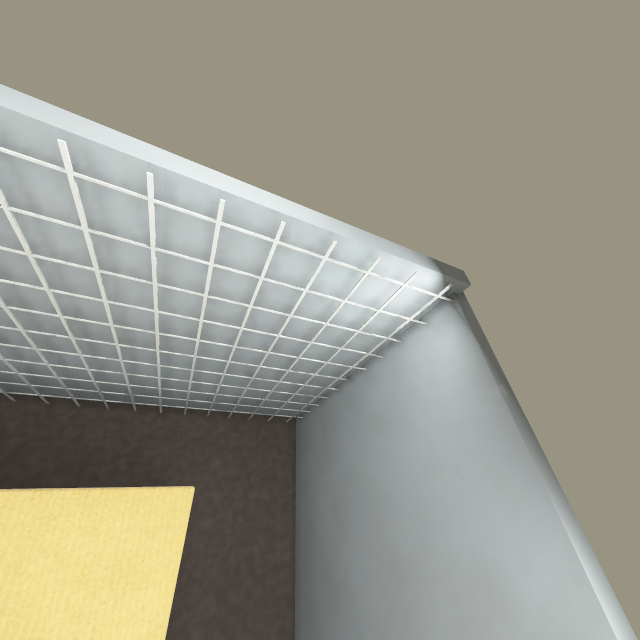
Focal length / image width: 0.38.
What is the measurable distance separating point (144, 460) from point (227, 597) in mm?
833

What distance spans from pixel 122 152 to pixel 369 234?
60.7 cm

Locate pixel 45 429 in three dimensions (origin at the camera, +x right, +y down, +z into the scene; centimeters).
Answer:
(-147.4, 58.8, 140.8)

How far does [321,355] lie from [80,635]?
107.3 cm

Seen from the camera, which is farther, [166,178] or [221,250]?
[221,250]

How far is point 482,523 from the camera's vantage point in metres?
0.68

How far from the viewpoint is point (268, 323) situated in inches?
40.10

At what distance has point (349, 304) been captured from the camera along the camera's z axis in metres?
0.95

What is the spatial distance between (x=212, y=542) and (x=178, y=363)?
1038 mm

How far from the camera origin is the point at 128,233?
0.67 m

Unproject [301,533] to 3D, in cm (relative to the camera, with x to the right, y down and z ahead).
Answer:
(-10.9, 126.2, 155.0)

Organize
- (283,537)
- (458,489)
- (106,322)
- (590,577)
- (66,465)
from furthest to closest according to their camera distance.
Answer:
(283,537) → (66,465) → (106,322) → (458,489) → (590,577)

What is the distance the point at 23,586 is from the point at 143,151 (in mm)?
1146

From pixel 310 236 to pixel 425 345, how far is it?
0.60 m

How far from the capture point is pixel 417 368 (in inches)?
39.24

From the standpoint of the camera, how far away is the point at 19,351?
1094 mm

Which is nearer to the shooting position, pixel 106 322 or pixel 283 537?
pixel 106 322

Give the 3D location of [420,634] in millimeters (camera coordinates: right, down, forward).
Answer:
(292, 914, 762)

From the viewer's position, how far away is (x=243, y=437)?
1.80 m

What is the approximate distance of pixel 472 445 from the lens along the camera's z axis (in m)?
0.74

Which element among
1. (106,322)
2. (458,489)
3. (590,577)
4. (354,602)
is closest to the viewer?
(590,577)

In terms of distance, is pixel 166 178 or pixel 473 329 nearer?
pixel 166 178

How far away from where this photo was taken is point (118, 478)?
1.42m
